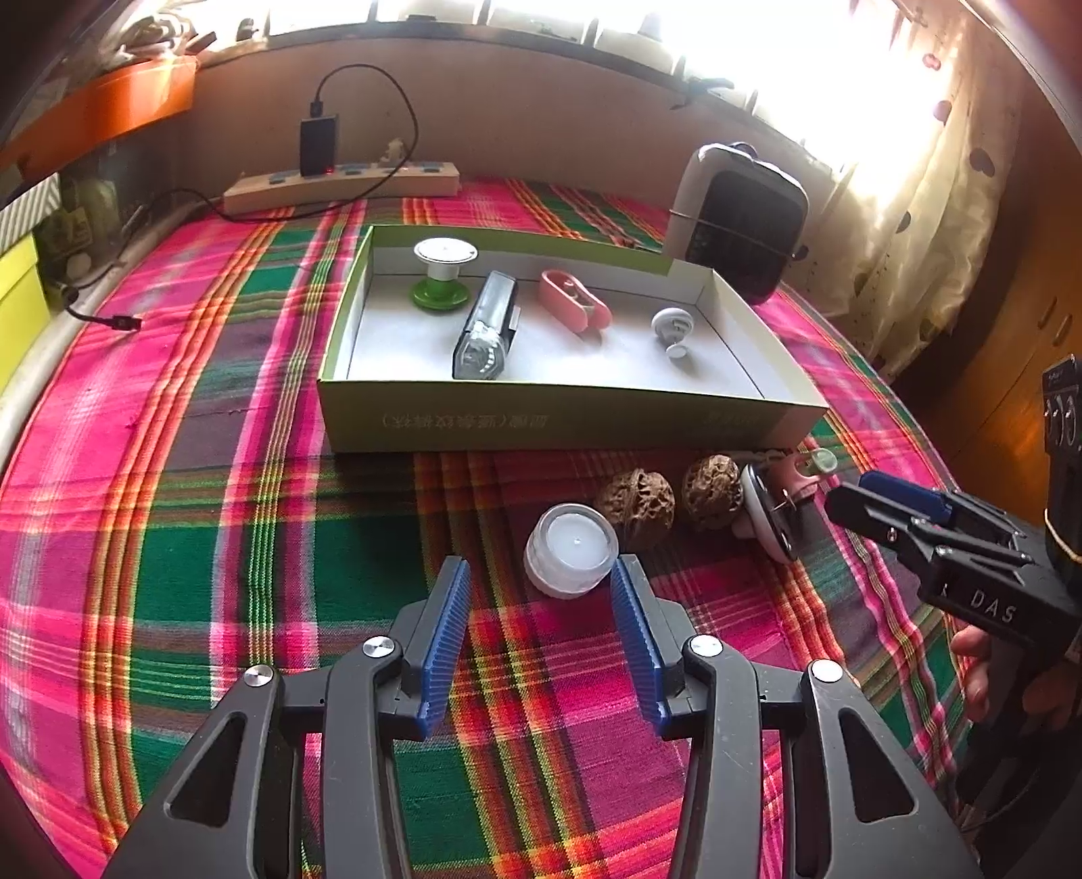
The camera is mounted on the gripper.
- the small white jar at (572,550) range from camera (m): 0.123
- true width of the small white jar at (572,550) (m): 0.031
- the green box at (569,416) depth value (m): 0.152
